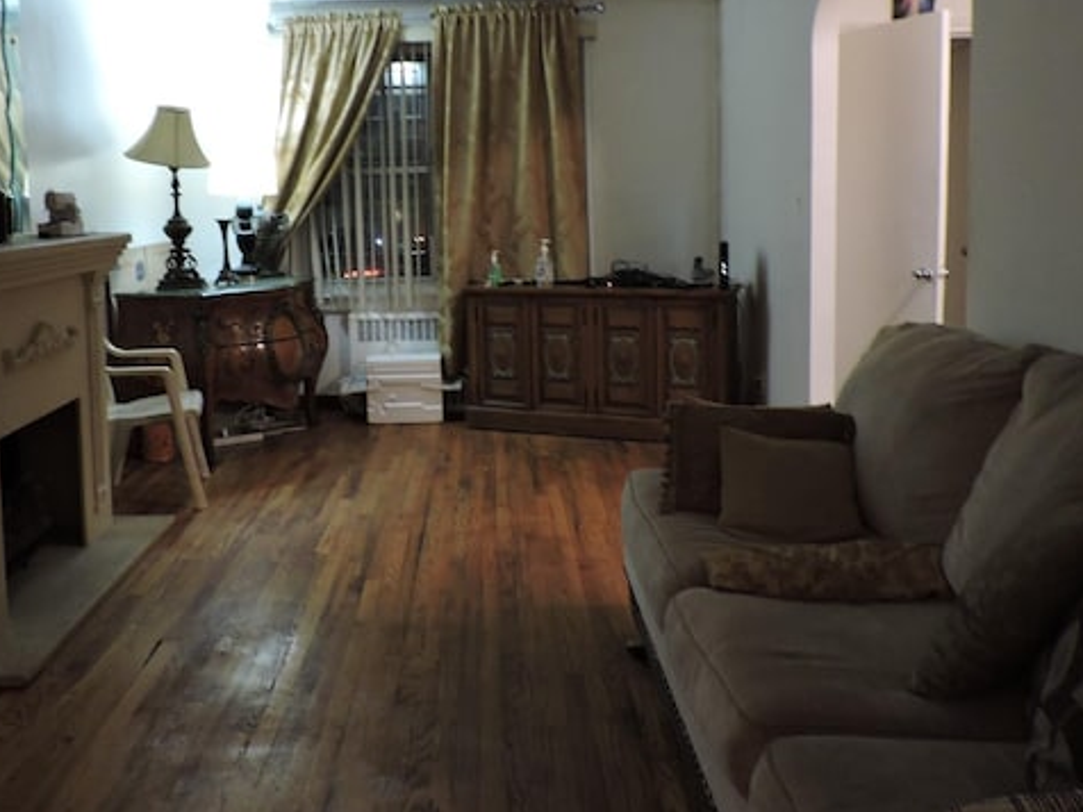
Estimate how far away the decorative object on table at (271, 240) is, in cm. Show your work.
Edge pixels: (275, 212), (266, 276)
Real span ≈ 35.7 cm
Span in pixels = √((275 − 266)² + (276 − 212)²) = 65 px
Focal length ≈ 990 px
Depth = focal length × real span ÷ span in pixels = 990 × 35.7 ÷ 65 = 543.7 cm
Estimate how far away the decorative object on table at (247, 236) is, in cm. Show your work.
Edge pixels: (244, 204), (247, 276)
Real span ≈ 39.2 cm
Span in pixels = √((247 − 244)² + (276 − 204)²) = 72 px
Depth = focal length × real span ÷ span in pixels = 990 × 39.2 ÷ 72 = 539.0 cm
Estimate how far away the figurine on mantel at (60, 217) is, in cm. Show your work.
Edge pixels: (60, 191), (60, 237)
Real span ≈ 16.9 cm
Span in pixels = 237 − 191 = 46 px
Depth = focal length × real span ÷ span in pixels = 990 × 16.9 ÷ 46 = 363.7 cm
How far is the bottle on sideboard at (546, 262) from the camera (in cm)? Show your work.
Edge pixels: (544, 237), (544, 286)
Real span ≈ 26.7 cm
Span in pixels = 286 − 237 = 49 px
Depth = focal length × real span ÷ span in pixels = 990 × 26.7 ÷ 49 = 539.4 cm
